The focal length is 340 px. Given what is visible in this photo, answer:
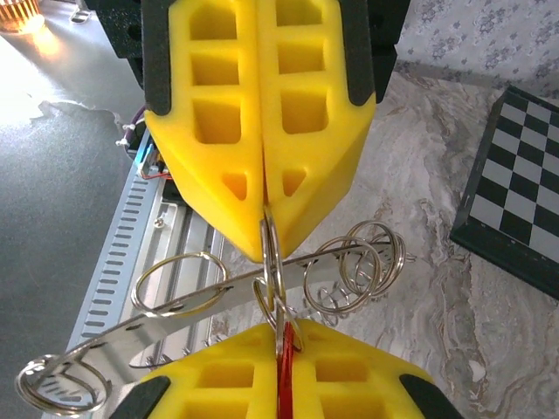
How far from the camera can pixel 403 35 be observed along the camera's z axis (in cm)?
64.9

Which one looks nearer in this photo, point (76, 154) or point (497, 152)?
point (76, 154)

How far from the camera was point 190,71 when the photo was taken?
0.075 meters

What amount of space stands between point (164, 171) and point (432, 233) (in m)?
0.364

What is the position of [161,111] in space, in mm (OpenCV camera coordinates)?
(-26, -21, 73)

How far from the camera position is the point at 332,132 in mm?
73

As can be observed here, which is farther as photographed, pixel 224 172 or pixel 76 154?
pixel 76 154

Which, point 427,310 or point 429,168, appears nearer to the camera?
point 427,310

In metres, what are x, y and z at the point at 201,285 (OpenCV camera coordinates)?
(-0.086, 0.083, 0.371)

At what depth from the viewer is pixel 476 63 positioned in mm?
693

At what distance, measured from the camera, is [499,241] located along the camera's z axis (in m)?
0.423

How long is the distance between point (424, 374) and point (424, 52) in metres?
0.752

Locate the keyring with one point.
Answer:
(271, 266)

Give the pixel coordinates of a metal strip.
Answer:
(175, 319)

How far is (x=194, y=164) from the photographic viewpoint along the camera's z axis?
2.80 inches

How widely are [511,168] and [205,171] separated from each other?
1.802ft

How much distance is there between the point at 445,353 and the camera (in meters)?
0.372

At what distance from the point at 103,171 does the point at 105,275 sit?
5.58 inches

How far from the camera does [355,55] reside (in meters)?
0.076

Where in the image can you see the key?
(286,388)
